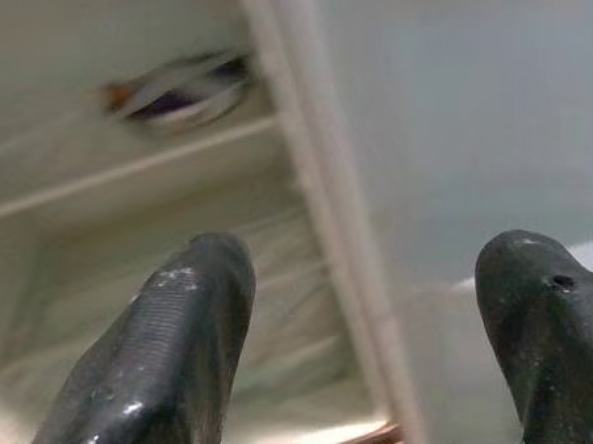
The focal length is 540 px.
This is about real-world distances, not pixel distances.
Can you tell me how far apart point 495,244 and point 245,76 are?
1.474 feet

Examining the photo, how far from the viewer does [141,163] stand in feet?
1.651

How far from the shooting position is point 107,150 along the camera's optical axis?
51.3 cm

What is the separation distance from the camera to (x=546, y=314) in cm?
7.2

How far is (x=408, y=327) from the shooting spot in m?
0.356

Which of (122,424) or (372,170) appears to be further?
(372,170)

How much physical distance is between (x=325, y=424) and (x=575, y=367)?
25.67 inches

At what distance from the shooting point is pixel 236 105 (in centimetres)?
50.4

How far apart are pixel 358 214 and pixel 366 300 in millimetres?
68

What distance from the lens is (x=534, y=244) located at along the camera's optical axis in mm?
87

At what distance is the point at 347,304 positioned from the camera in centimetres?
62.6

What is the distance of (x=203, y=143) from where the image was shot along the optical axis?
49.6 cm

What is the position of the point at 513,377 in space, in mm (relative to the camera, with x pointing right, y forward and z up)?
(37, 88, -27)

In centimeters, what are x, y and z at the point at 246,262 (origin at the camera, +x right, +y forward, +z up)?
(-0.9, 9.7, -0.7)

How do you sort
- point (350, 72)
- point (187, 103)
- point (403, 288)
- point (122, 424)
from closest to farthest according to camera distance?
point (122, 424), point (350, 72), point (403, 288), point (187, 103)

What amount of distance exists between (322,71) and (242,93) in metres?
0.273

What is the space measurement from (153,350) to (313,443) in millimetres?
652

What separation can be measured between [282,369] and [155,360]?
642 millimetres

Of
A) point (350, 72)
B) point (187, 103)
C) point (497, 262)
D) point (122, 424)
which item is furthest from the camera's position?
point (187, 103)

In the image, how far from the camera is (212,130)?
19.50 inches

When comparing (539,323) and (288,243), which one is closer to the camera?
(539,323)

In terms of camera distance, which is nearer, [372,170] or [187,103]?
[372,170]

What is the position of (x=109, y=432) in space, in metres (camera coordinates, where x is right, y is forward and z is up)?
(-0.019, 0.056, -0.022)
